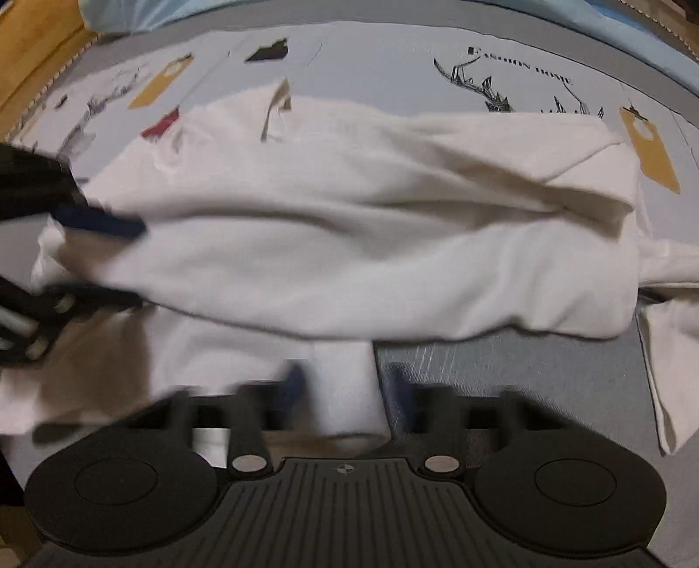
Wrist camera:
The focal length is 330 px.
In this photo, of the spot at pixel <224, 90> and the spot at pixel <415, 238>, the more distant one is the spot at pixel <224, 90>.
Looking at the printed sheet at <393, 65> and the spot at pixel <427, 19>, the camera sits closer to the printed sheet at <393, 65>.
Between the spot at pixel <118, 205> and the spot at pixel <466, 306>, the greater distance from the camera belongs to the spot at pixel <118, 205>.
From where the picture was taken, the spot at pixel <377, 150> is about 146 mm away.
